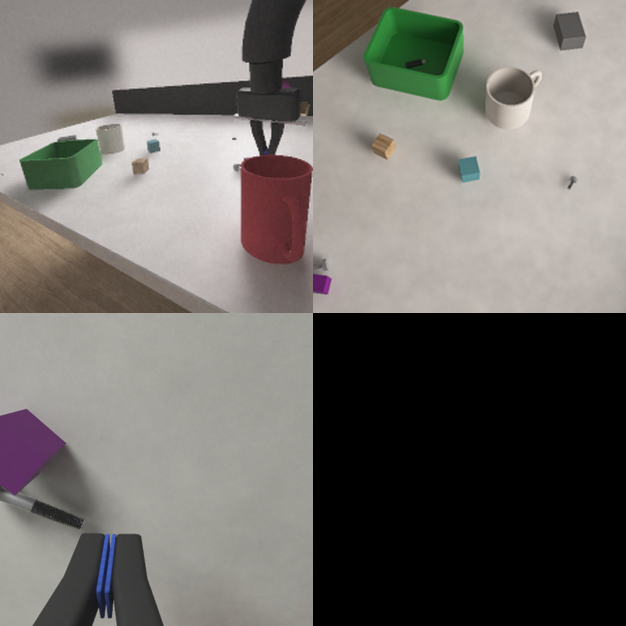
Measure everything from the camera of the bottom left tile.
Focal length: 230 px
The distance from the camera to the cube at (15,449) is 9.6 cm.
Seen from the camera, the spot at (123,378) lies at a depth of 11.1 cm.
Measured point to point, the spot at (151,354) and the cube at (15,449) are 7.5 cm apart.
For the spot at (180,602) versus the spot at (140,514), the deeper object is the spot at (180,602).
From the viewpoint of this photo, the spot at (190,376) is 11.2 cm away.
